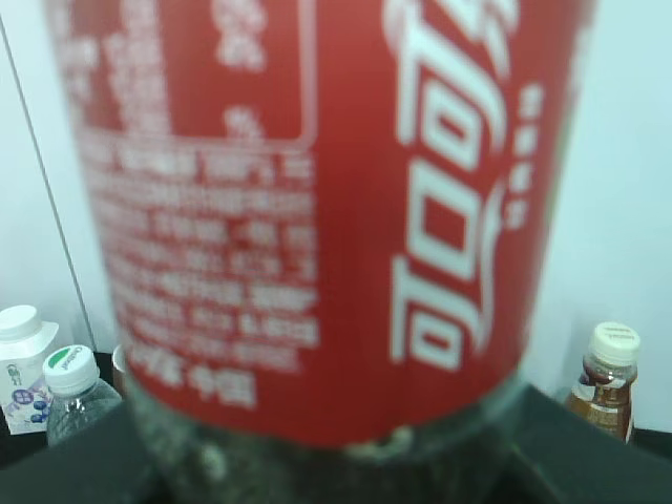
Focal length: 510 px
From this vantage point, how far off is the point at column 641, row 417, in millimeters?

Somewhere near 517 millimeters.

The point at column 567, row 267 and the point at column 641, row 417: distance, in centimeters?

About 19.1 centimeters.

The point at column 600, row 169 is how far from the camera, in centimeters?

41.8 centimeters or so.

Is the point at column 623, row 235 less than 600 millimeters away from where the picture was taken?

Yes

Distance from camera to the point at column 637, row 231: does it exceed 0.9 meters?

No

